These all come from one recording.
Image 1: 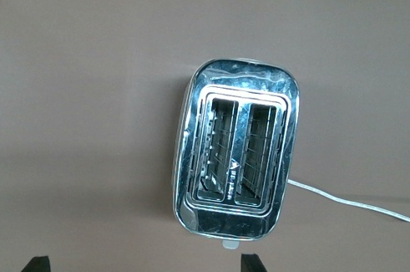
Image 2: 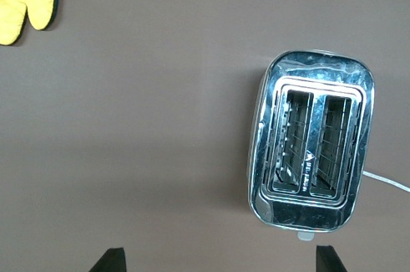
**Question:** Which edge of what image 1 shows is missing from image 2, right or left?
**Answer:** Right

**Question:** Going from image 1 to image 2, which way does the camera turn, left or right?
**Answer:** Left

